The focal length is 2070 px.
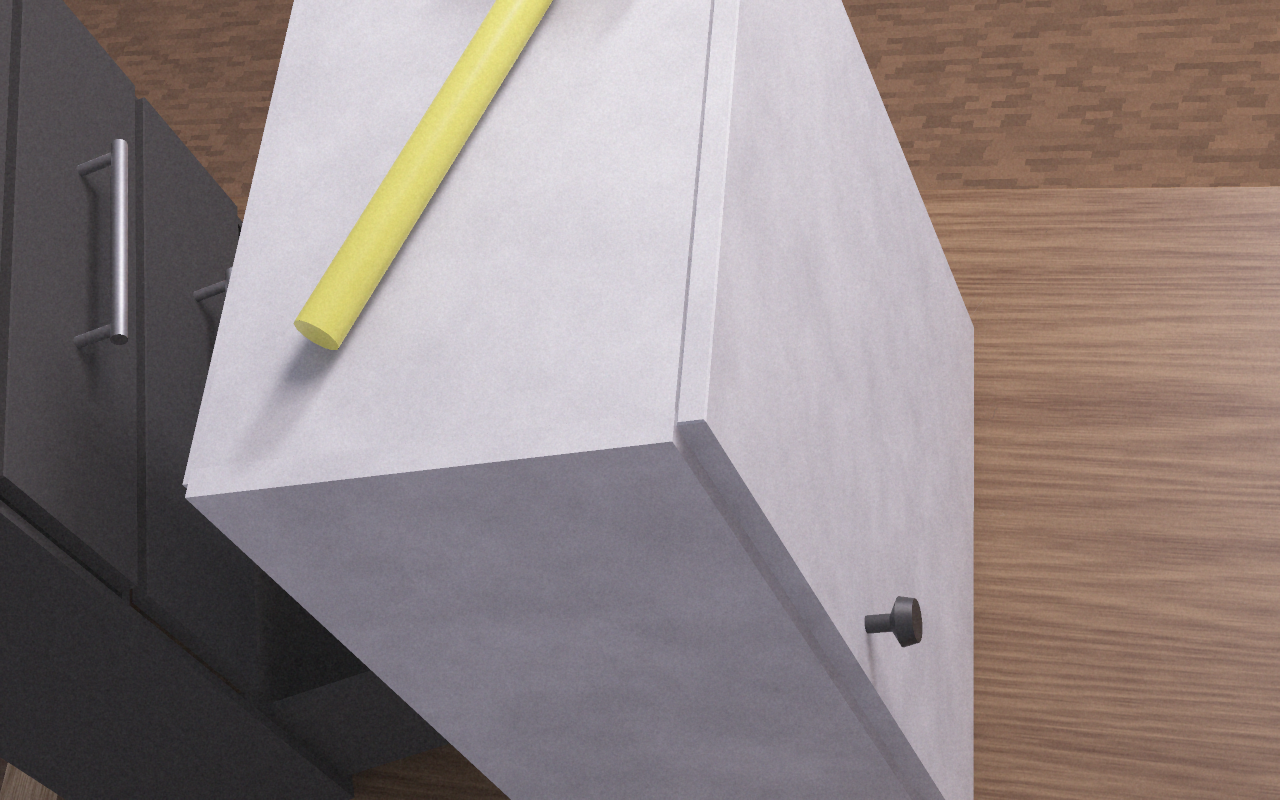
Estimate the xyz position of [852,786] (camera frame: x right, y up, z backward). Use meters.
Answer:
(0.126, -0.229, -1.226)

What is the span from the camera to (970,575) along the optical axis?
1406 mm

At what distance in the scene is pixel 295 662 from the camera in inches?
61.85

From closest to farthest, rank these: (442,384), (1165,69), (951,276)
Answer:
(442,384) → (951,276) → (1165,69)

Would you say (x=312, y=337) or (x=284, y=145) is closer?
(x=312, y=337)

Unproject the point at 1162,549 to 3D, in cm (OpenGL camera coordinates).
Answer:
(34.9, -10.0, -138.1)

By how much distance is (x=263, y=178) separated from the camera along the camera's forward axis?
1.086 metres

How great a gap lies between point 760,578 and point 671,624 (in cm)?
7.3

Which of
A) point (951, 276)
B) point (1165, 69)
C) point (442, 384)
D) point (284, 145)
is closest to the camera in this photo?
point (442, 384)

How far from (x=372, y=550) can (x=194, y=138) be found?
2.511 metres

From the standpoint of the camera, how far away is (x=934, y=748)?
1.244 m

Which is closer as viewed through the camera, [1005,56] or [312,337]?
[312,337]

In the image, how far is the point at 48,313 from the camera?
4.168 feet

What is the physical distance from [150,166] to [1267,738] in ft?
2.829

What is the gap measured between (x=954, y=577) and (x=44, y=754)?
24.30 inches

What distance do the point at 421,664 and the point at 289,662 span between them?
472 millimetres

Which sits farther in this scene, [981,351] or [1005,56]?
[1005,56]

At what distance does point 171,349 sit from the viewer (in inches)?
56.19

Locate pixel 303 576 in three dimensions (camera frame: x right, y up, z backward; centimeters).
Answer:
(-17.0, -8.9, -104.8)

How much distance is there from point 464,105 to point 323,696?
1.735 feet

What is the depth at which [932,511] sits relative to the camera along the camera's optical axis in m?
1.316

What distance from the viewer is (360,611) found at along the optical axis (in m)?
1.077

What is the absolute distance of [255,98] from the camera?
11.158ft
